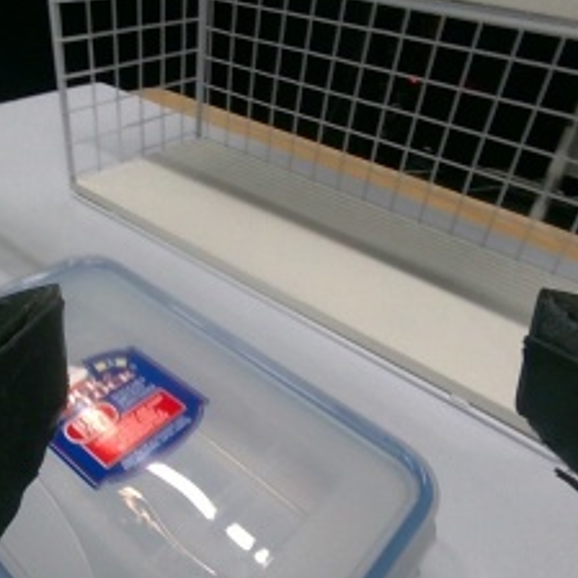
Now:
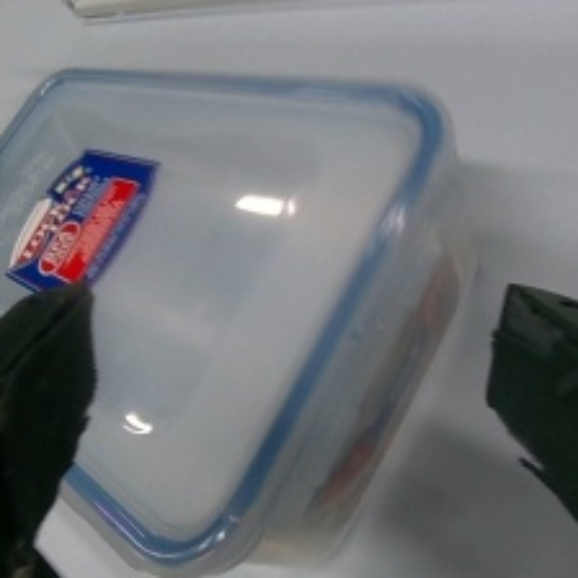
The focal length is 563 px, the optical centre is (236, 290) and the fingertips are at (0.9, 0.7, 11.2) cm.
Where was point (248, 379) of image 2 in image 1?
out of view
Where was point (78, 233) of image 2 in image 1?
[116, 420]
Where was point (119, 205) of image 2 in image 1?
[164, 416]
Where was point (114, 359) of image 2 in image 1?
[143, 564]
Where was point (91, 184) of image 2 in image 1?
[135, 381]
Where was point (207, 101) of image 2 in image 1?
[248, 370]
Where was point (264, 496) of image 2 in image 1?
out of view
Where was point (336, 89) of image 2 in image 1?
[355, 421]
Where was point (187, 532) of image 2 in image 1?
out of view
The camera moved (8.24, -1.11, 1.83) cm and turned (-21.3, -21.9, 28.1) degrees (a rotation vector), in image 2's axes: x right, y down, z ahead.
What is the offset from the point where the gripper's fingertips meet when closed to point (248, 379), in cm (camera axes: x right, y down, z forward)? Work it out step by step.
Same point in image 1: out of view, so can't triangulate
Estimated depth ≈ 12.1 cm
Right of the camera = (x - centre x) * depth / focal length = (248 - 236) * 12.1 / 563 = 0.3 cm
Down from the camera = (y - centre y) * depth / focal length = (379 - 290) * 12.1 / 563 = 1.9 cm
From the fingertips = (right, down, depth) - fingertips = (0.3, 1.9, 12.1) - (0.9, 0.7, 11.2) = (-0.6, 1.2, 0.9) cm
Between the fingers? maybe
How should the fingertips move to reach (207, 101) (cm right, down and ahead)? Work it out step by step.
Same point in image 1: (248, 370)
Lens distortion: small
Without the rotation = (248, 370) rotated by (21.3, 21.9, -28.1) degrees = (459, 87)
Parallax in x = 459 - 207 = 252 px
Pixels from centre = 459 - 236 = 223 px
Depth = (focal length * move right - pixels from centre * move ahead) / parallax = (563 * 8.24 - 223 * 1.83) / 252 = (4639.12 - 408.09) / 252 = 4231.03 / 252 = 16.8 cm
Right of the camera = (x - centre x) * depth / focal length = (207 - 236) * 16.8 / 563 = -0.9 cm
Down from the camera = (y - centre y) * depth / focal length = (101 - 290) * 16.8 / 563 = -5.6 cm
From the fingertips = (right, down, depth) - fingertips = (-0.9, -5.6, 16.8) - (0.9, 0.7, 11.2) = (-1.8, -6.3, 5.6) cm
Between the fingers? no
